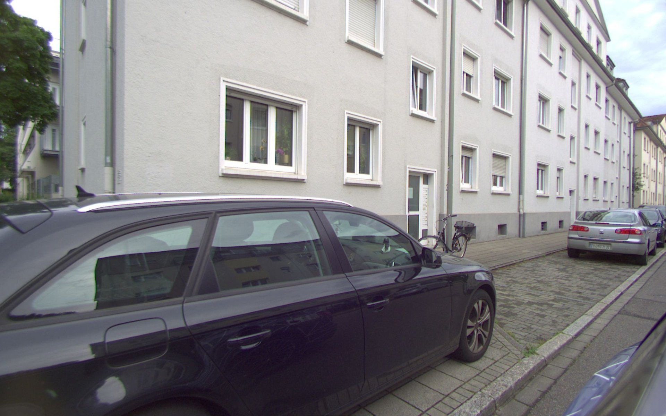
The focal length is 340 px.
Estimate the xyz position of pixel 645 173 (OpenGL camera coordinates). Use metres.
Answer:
(36.17, 3.33, -39.33)

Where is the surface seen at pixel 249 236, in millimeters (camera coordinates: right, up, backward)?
(-634, -248, -2766)

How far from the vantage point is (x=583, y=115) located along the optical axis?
66.8 ft

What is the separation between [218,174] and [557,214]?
17425mm

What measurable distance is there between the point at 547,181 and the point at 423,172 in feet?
33.1

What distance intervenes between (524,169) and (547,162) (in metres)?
2.74

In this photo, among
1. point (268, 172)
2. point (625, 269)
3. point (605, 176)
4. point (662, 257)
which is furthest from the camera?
point (605, 176)

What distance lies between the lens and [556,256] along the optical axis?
9.92 metres

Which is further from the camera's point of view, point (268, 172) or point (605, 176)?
point (605, 176)

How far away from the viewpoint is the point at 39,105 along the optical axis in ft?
46.7

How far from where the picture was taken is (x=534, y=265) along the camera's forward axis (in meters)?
8.25

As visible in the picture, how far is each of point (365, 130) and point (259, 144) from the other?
3.21 metres

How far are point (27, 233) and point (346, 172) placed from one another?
7055mm

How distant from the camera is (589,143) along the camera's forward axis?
22.0 meters

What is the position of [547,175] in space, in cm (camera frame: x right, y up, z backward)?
(1063, 135, -1674)

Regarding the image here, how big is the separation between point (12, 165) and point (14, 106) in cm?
5990

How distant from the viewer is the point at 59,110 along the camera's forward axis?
12233mm

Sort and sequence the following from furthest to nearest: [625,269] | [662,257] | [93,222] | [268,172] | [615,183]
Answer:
[615,183] → [662,257] → [625,269] → [268,172] → [93,222]

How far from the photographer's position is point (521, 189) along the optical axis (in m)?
14.7

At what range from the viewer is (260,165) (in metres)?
6.58

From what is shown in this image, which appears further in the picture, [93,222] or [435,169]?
[435,169]

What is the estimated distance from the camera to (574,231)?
374 inches

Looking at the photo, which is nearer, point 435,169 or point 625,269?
point 625,269
